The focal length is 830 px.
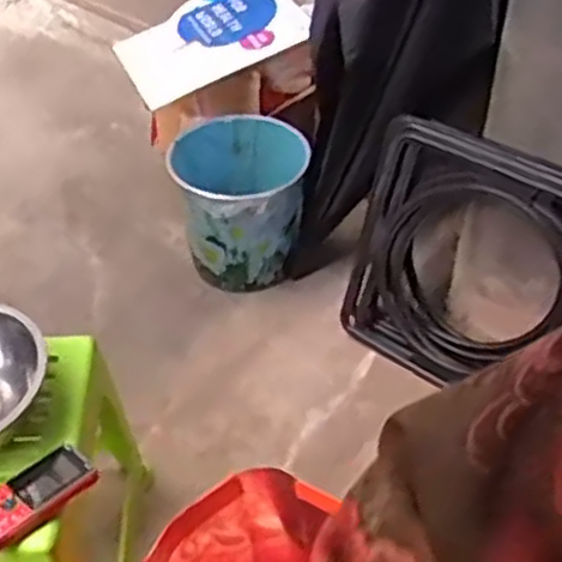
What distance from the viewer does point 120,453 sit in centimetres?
105.6

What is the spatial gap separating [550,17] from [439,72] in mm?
514

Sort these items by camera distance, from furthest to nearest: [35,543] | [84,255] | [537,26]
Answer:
[84,255], [537,26], [35,543]

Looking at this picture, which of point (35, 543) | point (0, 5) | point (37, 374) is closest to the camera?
point (35, 543)

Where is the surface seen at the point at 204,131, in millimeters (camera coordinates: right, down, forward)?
(-121, -235, 1284)

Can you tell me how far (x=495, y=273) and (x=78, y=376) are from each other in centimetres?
57.3

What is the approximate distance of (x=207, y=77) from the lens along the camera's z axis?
4.155 ft

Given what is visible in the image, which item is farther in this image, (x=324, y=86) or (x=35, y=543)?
(x=324, y=86)

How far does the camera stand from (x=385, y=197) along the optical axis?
1.12m

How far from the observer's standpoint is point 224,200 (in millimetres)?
1179

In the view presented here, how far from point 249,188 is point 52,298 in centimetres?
38.8

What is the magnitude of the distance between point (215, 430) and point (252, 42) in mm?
600

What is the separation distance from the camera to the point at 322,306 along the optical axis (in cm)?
122.2

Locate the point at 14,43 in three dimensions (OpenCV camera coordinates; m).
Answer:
(-0.641, -0.573, 1.915)

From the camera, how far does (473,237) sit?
1.11 meters

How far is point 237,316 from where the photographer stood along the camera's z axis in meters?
1.25

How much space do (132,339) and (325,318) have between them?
32.0 cm

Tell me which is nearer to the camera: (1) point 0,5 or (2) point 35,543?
(2) point 35,543

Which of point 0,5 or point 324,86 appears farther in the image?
point 0,5

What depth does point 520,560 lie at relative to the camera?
14.02 inches

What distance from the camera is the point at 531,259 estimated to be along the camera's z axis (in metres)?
1.10

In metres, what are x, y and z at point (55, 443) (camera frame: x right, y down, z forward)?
(-0.223, 0.162, 0.802)

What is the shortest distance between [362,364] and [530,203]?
1.044 ft
